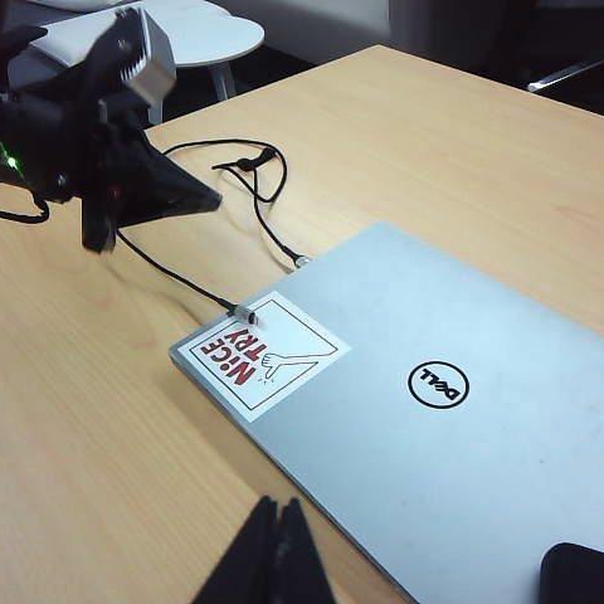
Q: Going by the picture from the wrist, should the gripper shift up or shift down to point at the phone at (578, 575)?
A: down
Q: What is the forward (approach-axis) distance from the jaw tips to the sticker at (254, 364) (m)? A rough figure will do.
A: 0.26 meters
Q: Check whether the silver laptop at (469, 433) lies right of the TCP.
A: yes
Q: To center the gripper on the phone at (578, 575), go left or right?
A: right
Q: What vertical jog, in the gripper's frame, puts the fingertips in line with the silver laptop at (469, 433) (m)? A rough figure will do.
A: down: 0.17 meters
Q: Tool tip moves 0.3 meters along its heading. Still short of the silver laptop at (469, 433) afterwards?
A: no
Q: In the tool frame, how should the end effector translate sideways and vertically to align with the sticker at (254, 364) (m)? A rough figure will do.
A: left: 0.05 meters / down: 0.17 meters
